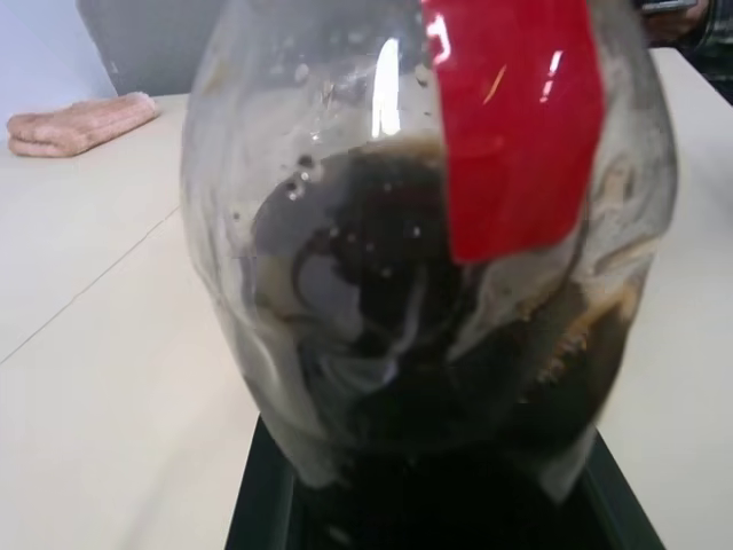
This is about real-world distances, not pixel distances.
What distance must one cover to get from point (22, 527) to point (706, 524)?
0.770 feet

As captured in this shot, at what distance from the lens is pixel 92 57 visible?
78.1 centimetres

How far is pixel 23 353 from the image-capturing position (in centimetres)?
25.4

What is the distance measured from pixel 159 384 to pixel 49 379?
0.218 ft

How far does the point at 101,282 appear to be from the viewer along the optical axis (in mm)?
304

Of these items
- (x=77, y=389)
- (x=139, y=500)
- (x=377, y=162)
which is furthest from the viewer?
(x=77, y=389)

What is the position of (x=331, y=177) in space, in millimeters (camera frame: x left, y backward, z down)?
(9, -123, -27)

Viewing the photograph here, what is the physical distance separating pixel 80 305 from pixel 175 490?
6.65 inches

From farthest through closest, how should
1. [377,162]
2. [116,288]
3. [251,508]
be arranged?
[116,288] > [377,162] > [251,508]

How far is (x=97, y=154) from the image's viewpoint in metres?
0.546

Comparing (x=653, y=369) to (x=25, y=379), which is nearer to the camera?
(x=653, y=369)

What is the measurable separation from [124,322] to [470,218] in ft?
0.746

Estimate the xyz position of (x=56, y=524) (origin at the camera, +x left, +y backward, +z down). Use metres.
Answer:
(0.115, -0.168, 0.093)

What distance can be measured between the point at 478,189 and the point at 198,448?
150 mm

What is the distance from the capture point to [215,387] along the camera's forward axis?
0.210m

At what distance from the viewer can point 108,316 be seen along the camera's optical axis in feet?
0.887

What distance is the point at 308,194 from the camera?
0.123 meters

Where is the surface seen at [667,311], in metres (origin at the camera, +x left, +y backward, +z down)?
(-0.137, -0.204, 0.016)

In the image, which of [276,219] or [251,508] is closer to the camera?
[251,508]

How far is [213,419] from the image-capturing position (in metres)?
0.195

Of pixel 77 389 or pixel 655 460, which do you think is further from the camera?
pixel 77 389

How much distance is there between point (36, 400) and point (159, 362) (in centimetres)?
6.1

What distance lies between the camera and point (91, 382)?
0.742 ft
